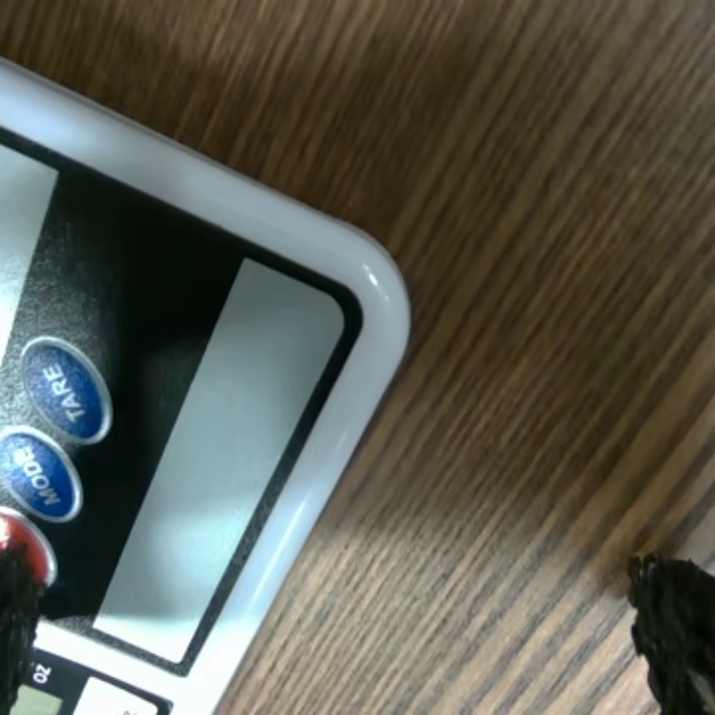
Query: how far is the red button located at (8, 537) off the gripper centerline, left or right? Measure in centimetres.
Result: Should be 4.9 cm left.
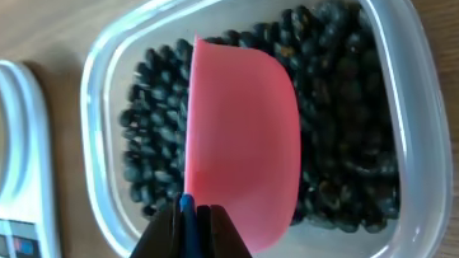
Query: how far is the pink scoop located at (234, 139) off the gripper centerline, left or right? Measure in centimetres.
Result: Should be 1.2 cm right.
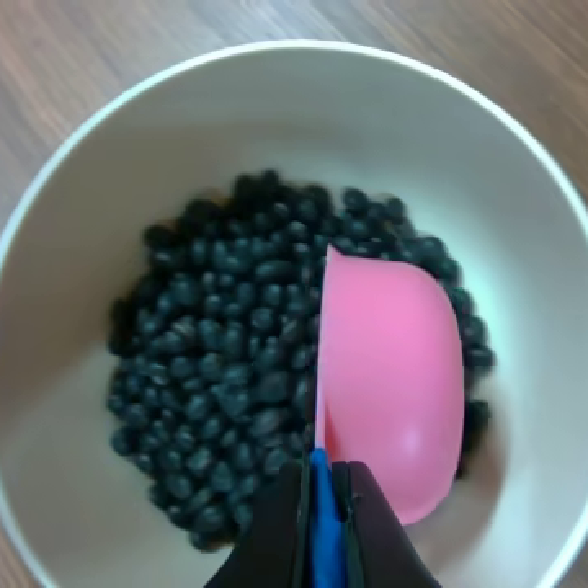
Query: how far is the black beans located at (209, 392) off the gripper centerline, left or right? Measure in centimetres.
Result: Should be 4.0 cm left.
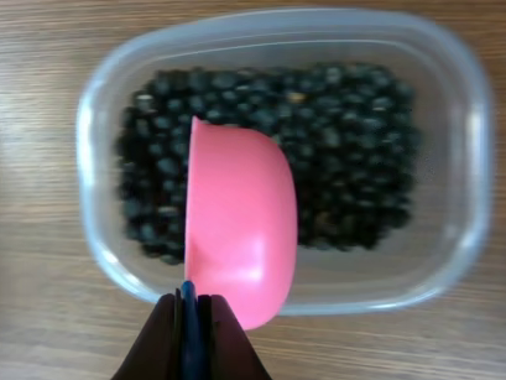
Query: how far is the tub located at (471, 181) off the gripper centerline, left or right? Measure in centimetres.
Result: Should be 10.5 cm right.
